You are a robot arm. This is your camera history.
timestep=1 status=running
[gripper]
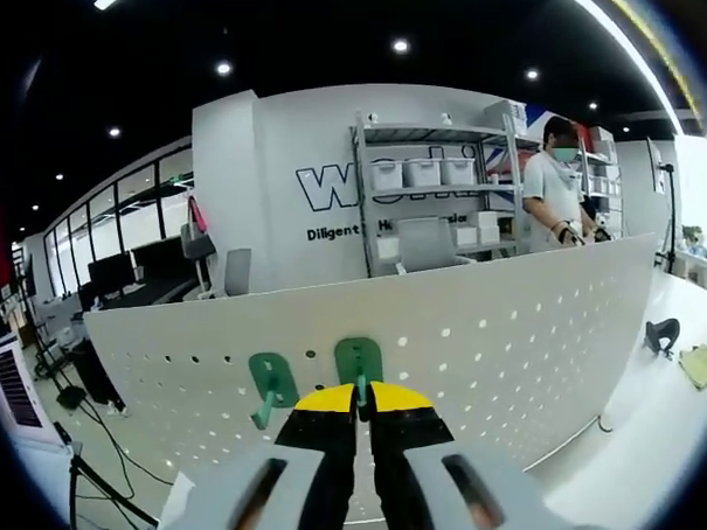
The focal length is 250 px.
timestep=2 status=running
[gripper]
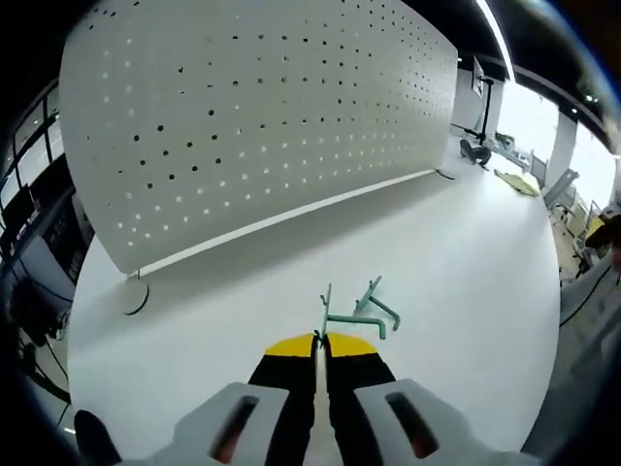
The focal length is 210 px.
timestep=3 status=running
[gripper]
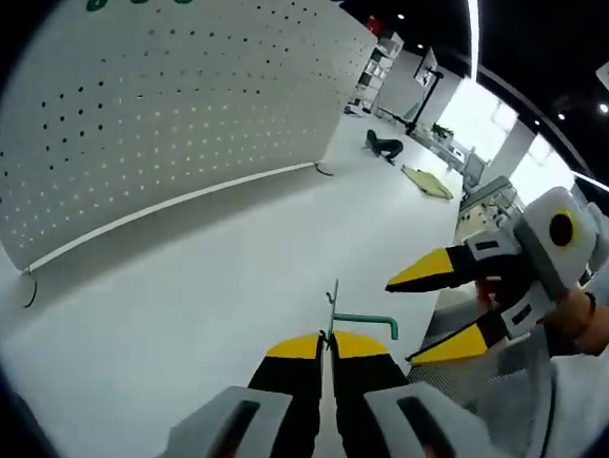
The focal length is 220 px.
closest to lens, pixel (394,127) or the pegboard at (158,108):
The pegboard at (158,108)
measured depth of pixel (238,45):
20.6 cm
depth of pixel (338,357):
7.6 cm
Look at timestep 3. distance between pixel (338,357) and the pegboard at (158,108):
29.7 cm
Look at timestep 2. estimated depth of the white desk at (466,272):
20.6 cm
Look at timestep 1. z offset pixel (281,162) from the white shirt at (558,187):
129.5 cm
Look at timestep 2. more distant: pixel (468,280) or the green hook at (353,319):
Pixel (468,280)
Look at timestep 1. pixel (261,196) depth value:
222.8 cm
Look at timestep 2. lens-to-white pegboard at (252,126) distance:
18.2 cm
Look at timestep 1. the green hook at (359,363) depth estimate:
12.9 cm
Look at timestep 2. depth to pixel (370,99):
23.7 cm
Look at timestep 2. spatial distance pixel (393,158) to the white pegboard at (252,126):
26.5 cm
